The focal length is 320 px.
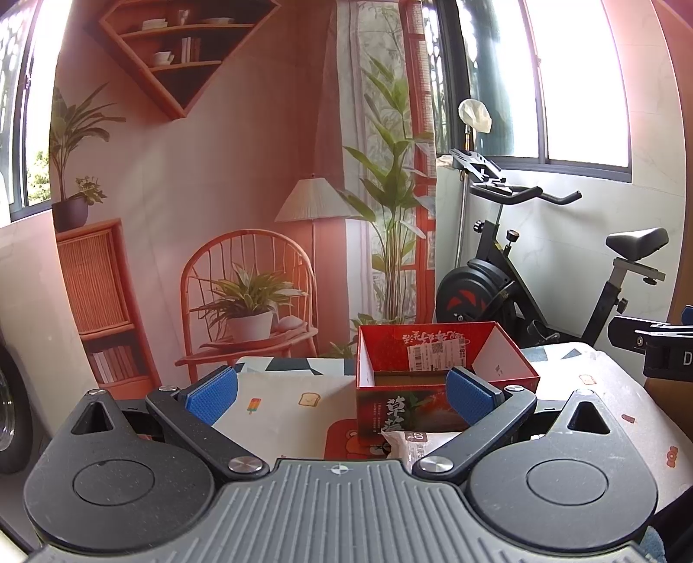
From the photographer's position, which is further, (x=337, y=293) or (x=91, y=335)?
(x=337, y=293)

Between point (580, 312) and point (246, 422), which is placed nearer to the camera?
point (246, 422)

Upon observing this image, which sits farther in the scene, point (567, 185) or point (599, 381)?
point (567, 185)

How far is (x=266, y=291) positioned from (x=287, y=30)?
2.772ft

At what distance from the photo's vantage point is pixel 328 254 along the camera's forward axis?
103.0cm

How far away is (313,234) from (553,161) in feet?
4.256

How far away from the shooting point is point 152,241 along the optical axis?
77.4 centimetres

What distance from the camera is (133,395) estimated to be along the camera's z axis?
83.5 cm

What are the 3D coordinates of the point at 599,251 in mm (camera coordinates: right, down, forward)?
(1096, -178, 1020)

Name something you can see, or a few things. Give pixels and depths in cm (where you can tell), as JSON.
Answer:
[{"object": "patterned cloth", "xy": [282, 403], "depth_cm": 63.6}, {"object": "white soft packet", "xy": [412, 446]}, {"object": "exercise bike", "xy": [516, 280], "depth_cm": 119.4}, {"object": "open red cardboard box", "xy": [442, 368]}]

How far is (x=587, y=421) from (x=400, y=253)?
1.105m

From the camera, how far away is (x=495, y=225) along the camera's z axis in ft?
4.064

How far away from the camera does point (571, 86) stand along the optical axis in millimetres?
1015

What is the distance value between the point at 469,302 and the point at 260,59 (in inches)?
52.24

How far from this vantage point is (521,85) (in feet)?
4.249

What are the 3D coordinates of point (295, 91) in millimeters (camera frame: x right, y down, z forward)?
(-132, -606, 822)

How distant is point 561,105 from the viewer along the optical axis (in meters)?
1.115

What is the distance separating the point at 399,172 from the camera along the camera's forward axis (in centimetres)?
105.7
